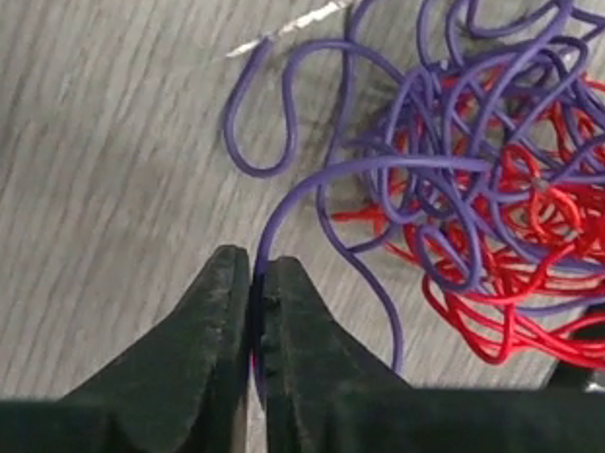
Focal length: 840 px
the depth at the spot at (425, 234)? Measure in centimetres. The spot at (425, 234) has a depth from the camera of 18.5 cm.
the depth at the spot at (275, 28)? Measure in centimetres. The spot at (275, 28) has a depth from the camera of 16.7 cm.
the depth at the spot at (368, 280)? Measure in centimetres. The spot at (368, 280) has a depth from the camera of 20.1 cm.
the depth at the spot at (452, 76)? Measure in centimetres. The spot at (452, 76) has a depth from the camera of 18.1 cm.
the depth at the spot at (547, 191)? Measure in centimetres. The spot at (547, 191) has a depth from the camera of 17.6 cm.
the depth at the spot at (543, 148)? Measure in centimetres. The spot at (543, 148) has a depth from the camera of 19.5 cm.
